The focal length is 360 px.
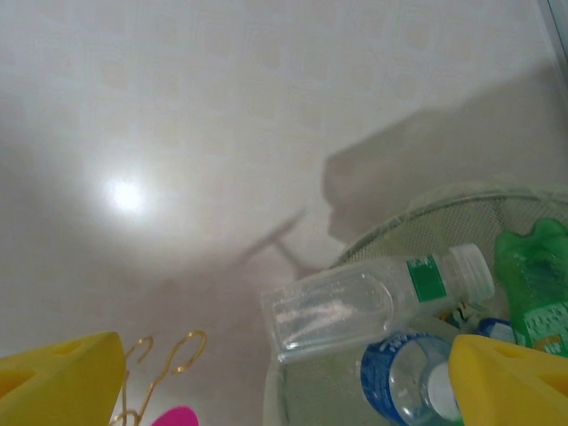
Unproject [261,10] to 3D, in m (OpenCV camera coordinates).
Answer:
(-0.020, -0.181, 0.317)

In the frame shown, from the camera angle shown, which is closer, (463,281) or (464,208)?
(463,281)

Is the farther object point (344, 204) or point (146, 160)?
point (344, 204)

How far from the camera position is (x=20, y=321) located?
0.44 meters

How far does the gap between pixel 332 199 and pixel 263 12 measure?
0.20 m

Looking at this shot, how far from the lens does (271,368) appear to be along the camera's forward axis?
0.29m

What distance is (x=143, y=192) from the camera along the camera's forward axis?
0.38 meters

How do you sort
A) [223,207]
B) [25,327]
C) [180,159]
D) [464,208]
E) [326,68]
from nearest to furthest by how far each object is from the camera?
[464,208], [326,68], [180,159], [223,207], [25,327]

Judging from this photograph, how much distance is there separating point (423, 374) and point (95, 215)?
0.35 m

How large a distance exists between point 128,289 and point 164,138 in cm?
19.6

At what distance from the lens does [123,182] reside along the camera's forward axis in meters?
0.37

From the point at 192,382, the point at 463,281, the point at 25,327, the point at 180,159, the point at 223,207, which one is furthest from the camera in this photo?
the point at 192,382

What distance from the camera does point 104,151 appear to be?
0.36 m

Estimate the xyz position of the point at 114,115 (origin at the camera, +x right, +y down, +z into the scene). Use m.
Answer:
(-0.164, -0.094, 0.343)

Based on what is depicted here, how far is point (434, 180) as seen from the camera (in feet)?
1.34

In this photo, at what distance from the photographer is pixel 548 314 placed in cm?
20.4

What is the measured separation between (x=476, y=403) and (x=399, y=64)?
1.104 ft

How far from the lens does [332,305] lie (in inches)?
10.00

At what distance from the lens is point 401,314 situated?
0.817 feet

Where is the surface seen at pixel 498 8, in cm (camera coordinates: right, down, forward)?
(20.3, -19.4, 33.7)

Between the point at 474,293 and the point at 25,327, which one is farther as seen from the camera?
the point at 25,327

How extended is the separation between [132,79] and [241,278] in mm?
249

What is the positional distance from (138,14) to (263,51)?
111 mm
